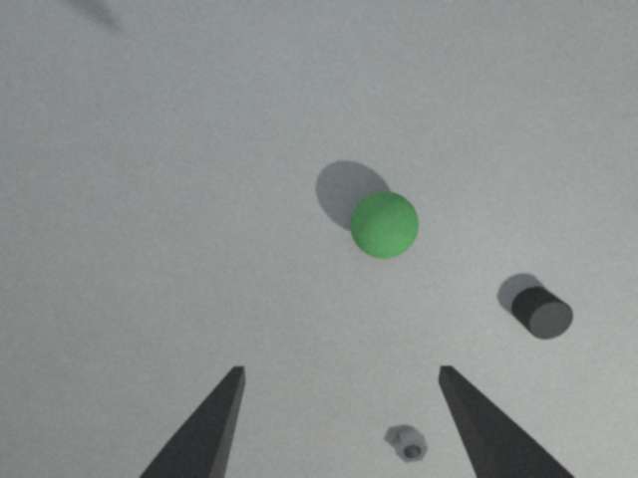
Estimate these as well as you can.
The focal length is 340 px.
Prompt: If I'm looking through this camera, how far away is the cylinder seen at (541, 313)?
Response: roughly 31.6 cm

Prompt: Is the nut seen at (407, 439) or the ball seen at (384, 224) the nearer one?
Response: the ball

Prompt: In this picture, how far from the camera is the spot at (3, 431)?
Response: roughly 39.3 cm

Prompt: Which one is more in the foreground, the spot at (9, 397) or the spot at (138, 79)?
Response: the spot at (138, 79)

